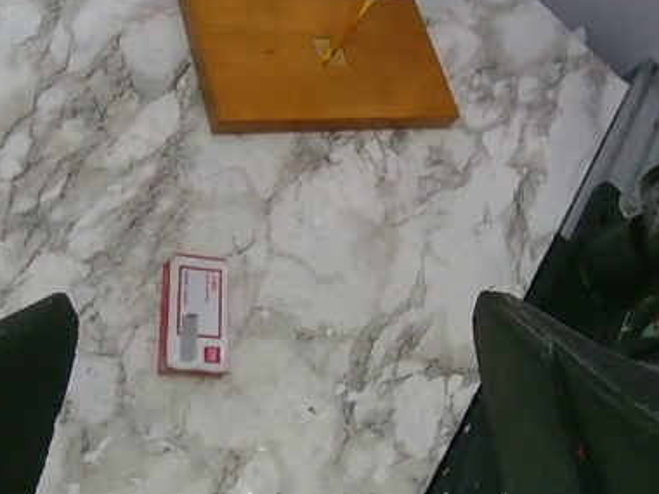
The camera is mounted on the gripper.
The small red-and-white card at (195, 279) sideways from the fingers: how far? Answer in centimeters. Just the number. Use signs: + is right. -5.9
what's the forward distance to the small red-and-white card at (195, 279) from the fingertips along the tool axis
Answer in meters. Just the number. 0.154
